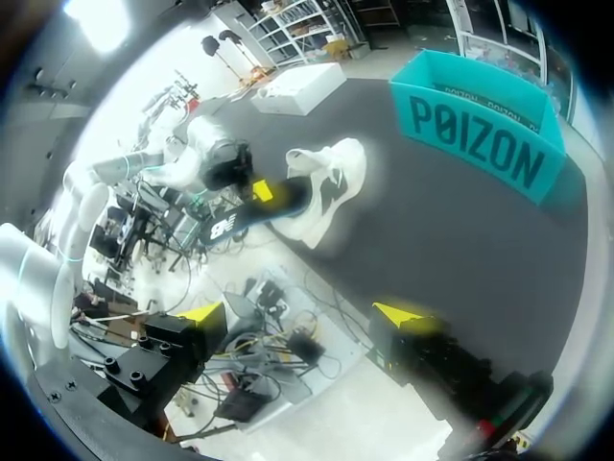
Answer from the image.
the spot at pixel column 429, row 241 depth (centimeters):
31.4
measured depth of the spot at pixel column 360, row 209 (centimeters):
41.3
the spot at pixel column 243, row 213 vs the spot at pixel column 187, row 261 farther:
spot at pixel column 187, row 261
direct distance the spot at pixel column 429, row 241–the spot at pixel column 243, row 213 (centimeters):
34.3
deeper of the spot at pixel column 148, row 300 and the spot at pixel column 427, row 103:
spot at pixel column 148, row 300
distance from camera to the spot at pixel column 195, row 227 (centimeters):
196.1
